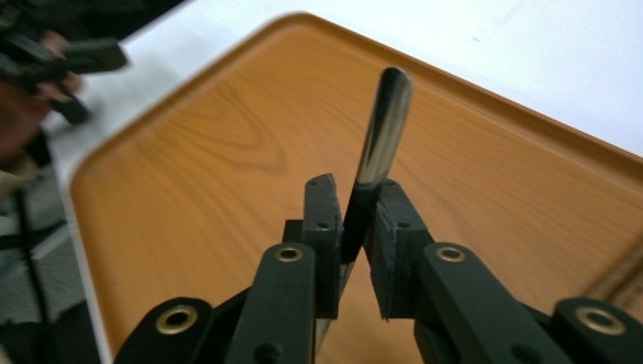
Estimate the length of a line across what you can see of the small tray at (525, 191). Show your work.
Real span ≈ 37.2 cm
Opposite edges: (72, 194), (610, 147)
Span in pixels = √((610 - 72)² + (194 - 147)²) = 540 px
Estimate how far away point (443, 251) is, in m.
0.07
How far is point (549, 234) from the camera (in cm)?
15.8
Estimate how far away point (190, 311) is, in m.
0.06
